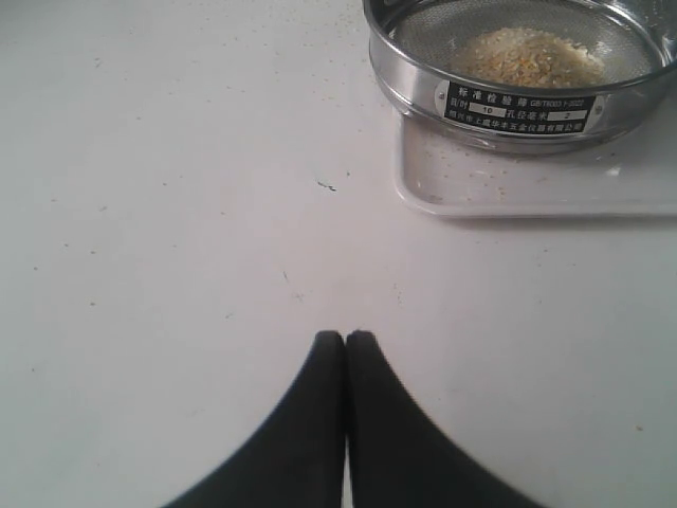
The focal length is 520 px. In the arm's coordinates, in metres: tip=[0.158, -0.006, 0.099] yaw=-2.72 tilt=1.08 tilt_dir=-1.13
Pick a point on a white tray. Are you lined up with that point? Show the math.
White tray: at (624, 177)
Spot straight below the gripper: (353, 497)
Error right in the picture ~ 0.157 m
Error up in the picture ~ 0.163 m
Picture right, in the arm's axes = (cos(yaw), sin(yaw)) = (cos(-2.72), sin(-2.72)) = (-0.912, -0.409)
Picture up, in the arm's axes = (-sin(yaw), cos(yaw)) = (0.409, -0.912)
Move = error right * picture right + error up * picture up = 0.157 * (-0.912, -0.409) + 0.163 * (0.409, -0.912) = (-0.077, -0.213) m
Goal = tip + move = (0.158, -0.006) + (-0.077, -0.213) = (0.081, -0.219) m
Length of the move = sqrt((-0.077)**2 + (-0.213)**2) = 0.226 m
Lined up (within 0.02 m)? 0.226 >= 0.02, so no
